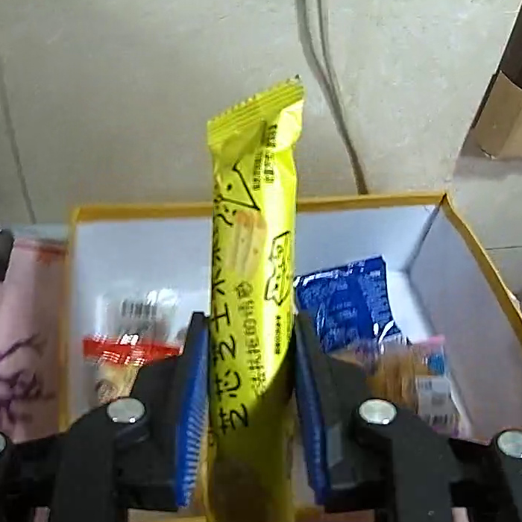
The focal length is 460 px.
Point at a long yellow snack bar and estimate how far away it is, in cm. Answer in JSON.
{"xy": [250, 139], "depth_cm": 12.4}
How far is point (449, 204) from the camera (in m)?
0.382
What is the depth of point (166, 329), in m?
0.383
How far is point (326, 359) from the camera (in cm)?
9.8
